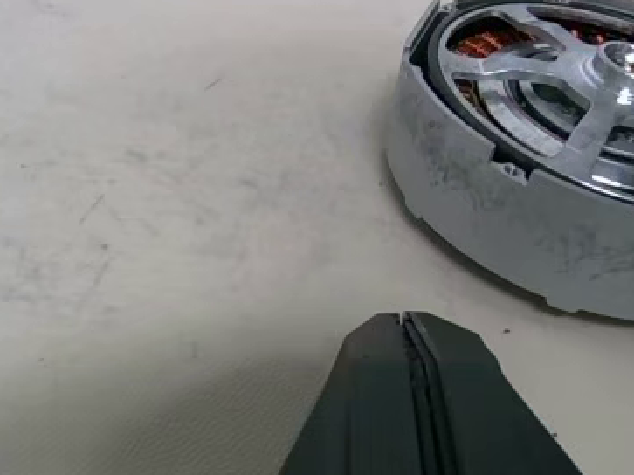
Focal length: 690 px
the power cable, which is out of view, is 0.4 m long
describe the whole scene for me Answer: a round grey metal part with spokes and copper windings inside sits at the upper right, partly cut off by the edge of the photo. the pale surface under it is scuffed and has a few dark specks. black gripper fingers poke in from the bottom, close together.
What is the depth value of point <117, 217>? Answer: Close to 135 mm.
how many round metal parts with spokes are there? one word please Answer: one
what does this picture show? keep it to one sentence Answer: a black gripper above a scuffed pale surface, with a round grey motor-like part with copper windings at the upper right.
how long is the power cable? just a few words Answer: 0.4 m long
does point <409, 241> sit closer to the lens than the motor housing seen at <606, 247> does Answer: No
